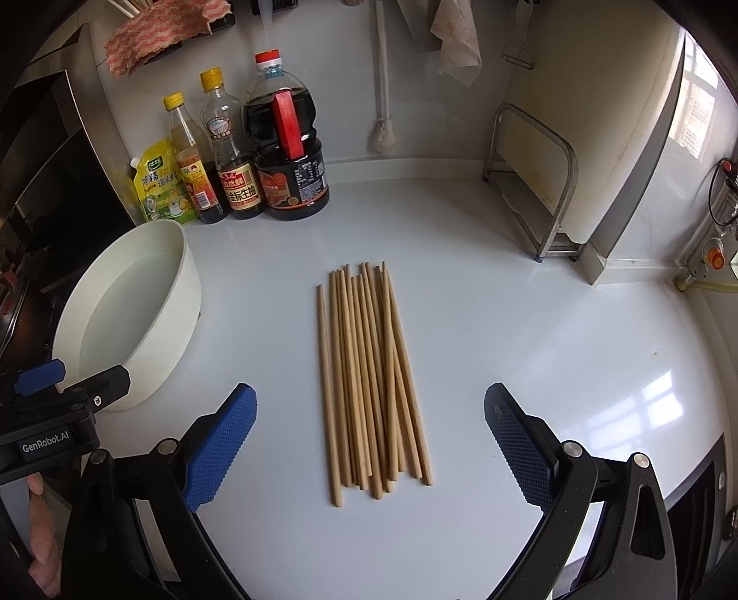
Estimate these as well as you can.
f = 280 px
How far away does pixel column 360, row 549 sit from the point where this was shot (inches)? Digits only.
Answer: 6.9
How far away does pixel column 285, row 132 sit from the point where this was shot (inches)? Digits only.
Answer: 11.3
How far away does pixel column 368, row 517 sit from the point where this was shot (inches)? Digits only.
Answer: 7.6
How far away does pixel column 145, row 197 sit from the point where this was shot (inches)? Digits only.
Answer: 15.1
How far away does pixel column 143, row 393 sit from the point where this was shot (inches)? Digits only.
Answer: 9.2
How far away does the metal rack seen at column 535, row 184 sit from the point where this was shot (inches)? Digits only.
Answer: 12.4
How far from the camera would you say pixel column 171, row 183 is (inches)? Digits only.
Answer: 15.0
